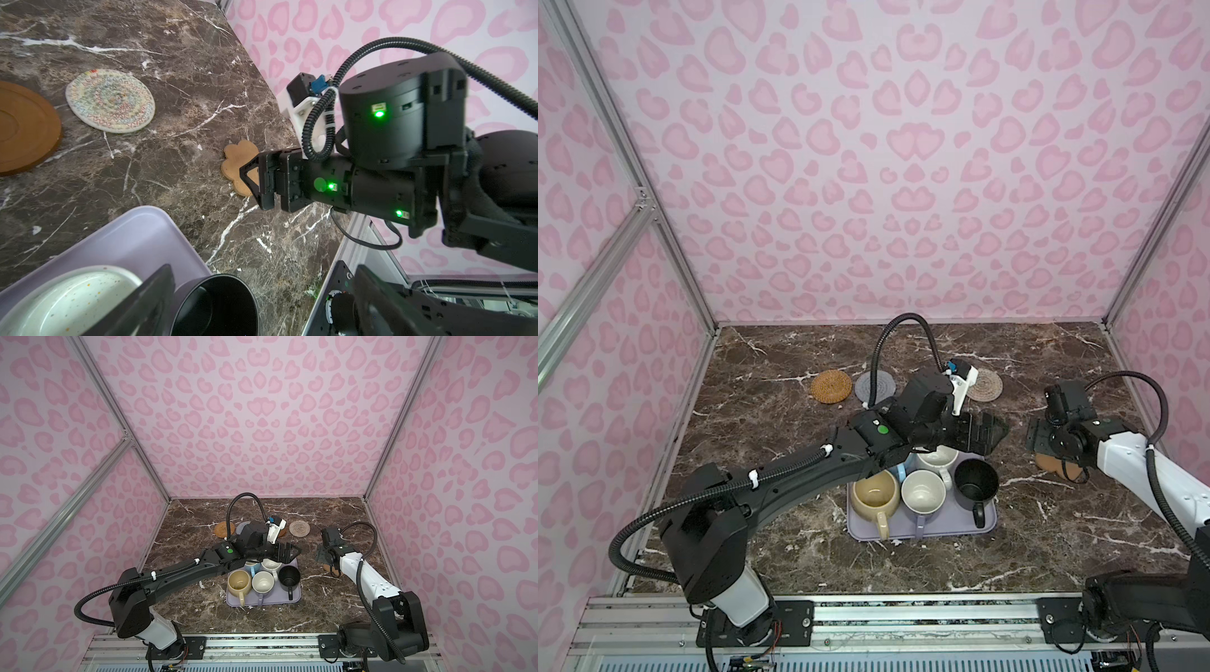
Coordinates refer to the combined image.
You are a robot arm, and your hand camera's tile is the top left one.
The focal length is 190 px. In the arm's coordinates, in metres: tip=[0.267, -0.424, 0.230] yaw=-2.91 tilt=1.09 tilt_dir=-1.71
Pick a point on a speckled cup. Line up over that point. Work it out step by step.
Speckled cup: pixel (76, 300)
Where the gripper would land: (167, 279)
Offset right in the image ≈ -0.085 m
Offset up in the image ≈ -0.018 m
Image right, in the arm's axes = (cos(yaw), sin(yaw)) = (cos(-2.91), sin(-2.91)) = (-0.973, -0.230)
Image up, in the arm's axes = (-sin(yaw), cos(yaw)) = (0.230, -0.973)
Move = offset right × image right + offset up × image up = -0.085 × (-0.973, -0.230) + (-0.018) × (0.230, -0.973) = (0.079, 0.037) m
New position = tip + move = (0.267, -0.424) + (0.079, 0.037) = (0.346, -0.387) m
Length of the move = √(0.079² + 0.037²) = 0.087 m
Already lined up (within 0.02 m)? 0.087 ≥ 0.02, so no
